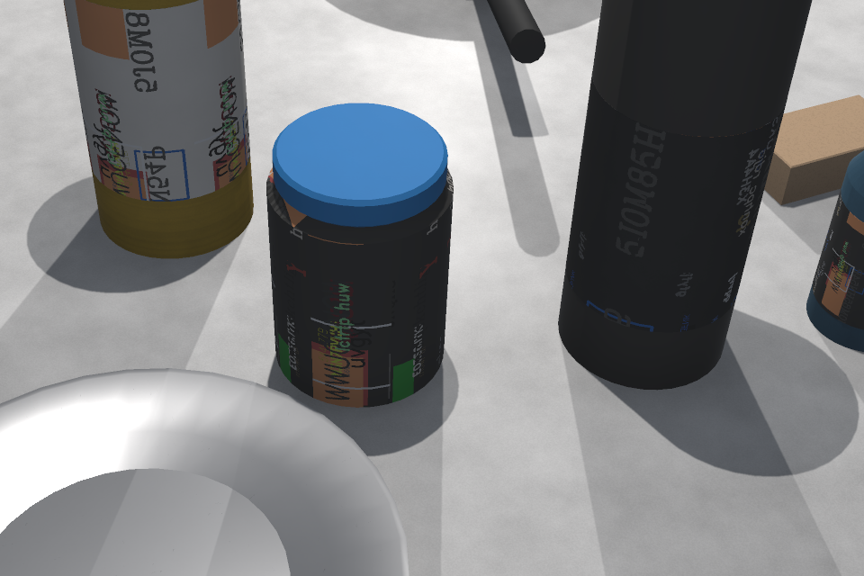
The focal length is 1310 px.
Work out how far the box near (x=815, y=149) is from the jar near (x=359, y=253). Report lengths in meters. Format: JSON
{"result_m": 0.338}

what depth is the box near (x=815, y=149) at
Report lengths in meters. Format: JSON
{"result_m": 0.778}

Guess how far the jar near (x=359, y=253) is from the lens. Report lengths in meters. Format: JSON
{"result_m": 0.573}

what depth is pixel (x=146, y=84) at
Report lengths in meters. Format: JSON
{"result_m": 0.650}

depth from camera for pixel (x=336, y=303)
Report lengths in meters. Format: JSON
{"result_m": 0.594}

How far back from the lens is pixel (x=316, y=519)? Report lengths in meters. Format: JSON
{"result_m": 0.580}

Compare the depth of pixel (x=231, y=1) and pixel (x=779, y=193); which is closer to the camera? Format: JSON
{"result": "pixel (x=231, y=1)"}

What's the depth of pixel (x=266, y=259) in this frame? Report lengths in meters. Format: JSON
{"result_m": 0.728}

